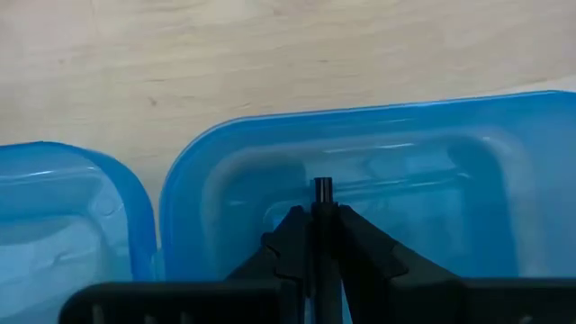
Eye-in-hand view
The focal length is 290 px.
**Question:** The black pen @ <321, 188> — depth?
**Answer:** 10.4 centimetres

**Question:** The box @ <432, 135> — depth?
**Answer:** 11.5 centimetres

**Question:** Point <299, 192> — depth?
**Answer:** 11.0 centimetres

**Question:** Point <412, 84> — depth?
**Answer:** 12.5 centimetres

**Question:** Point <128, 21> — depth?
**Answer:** 11.6 centimetres

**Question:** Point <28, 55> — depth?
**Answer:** 11.2 centimetres

